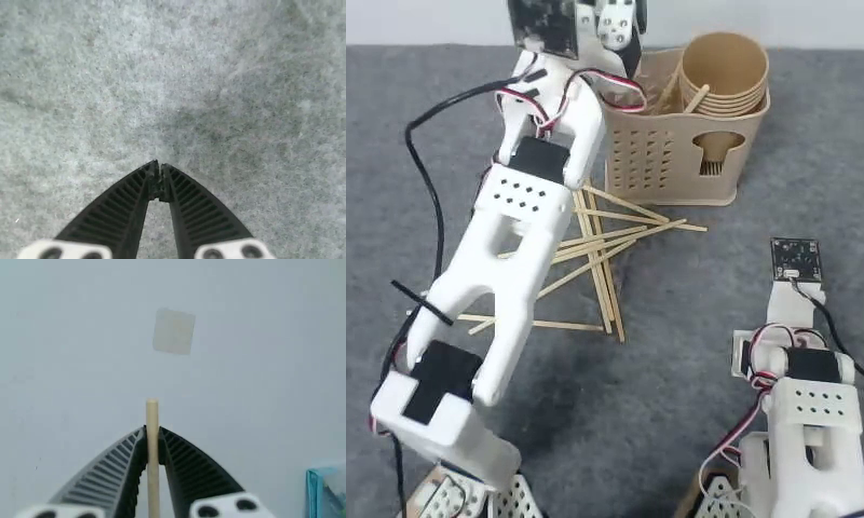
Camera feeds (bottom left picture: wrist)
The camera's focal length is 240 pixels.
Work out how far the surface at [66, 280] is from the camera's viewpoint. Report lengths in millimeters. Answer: 297 mm.
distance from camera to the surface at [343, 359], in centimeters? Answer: 42 cm.
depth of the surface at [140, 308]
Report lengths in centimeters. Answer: 33 cm.
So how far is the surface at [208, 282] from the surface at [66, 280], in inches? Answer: 7 in.
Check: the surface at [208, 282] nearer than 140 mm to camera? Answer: No.
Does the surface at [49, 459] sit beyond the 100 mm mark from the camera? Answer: Yes.
